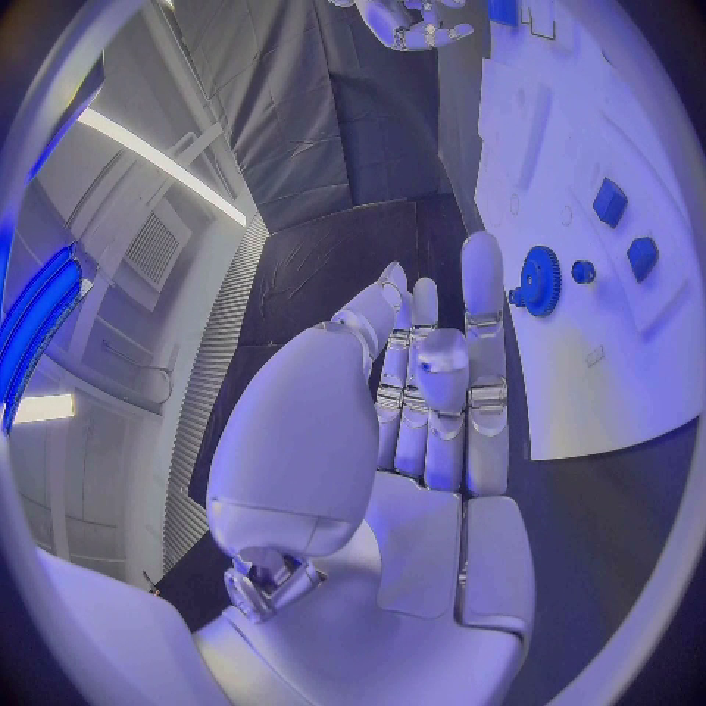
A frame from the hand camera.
Query: the depth at point <383, 222> in inches?
Result: about 40.1 in
Query: how far away is point <408, 153> from the camera in this shot
Give it in inches.
Result: about 33.0 in
Query: Need to know the nearer one: point <359, 259> or point <290, 194>.
Result: point <359, 259>
Query: I'd like the distance from the camera to point <189, 393>. Give it in inches.
Result: about 55.9 in
Query: Is point <519, 266> at a shallower depth than point <233, 262>? Reply YES or NO.
Result: YES
Query: Distance of point <383, 222> relative to point <408, 153> in inches?
Result: about 13.3 in
Query: I'd like to know the distance between point <359, 259> and point <519, 266>. Give it in inches.
Result: about 34.2 in
